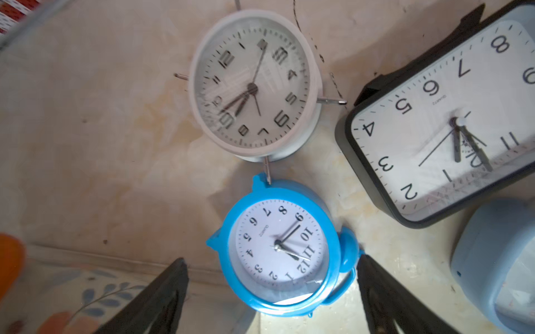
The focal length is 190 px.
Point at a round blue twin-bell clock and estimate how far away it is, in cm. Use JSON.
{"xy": [283, 254], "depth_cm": 17.0}
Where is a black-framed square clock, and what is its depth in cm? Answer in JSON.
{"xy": [446, 121], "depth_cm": 14.0}
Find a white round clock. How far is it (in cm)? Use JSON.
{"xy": [255, 83], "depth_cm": 15.4}
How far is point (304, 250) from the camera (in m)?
0.165
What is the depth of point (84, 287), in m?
0.144
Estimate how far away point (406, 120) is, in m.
0.144
